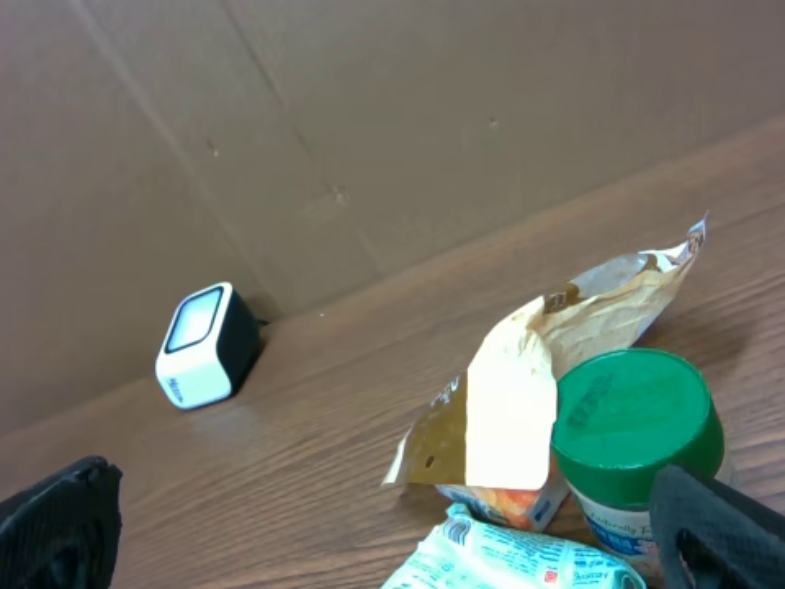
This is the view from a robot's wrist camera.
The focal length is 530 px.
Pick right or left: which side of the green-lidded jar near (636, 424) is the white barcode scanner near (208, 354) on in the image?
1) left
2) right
1
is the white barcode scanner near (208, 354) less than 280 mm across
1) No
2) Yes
2
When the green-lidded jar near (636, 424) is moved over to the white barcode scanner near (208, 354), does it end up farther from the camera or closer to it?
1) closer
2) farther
2
